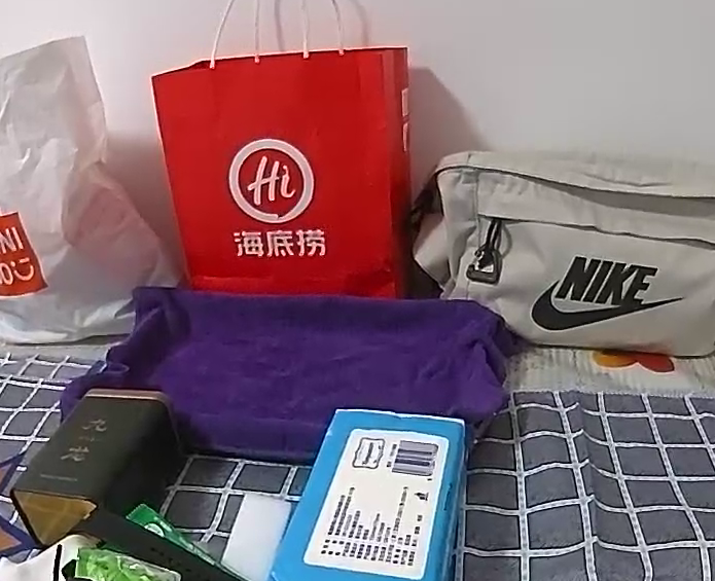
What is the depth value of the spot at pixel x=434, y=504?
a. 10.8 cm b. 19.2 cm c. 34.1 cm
c.
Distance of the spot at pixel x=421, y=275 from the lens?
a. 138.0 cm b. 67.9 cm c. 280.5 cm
b.
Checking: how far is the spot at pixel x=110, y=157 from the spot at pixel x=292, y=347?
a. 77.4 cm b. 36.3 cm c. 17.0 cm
b.
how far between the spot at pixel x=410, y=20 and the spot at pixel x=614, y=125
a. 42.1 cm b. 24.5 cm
b.
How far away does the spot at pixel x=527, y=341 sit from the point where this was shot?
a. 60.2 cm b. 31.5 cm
a.
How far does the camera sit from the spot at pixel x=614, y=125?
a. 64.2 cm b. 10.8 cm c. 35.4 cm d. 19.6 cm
a.
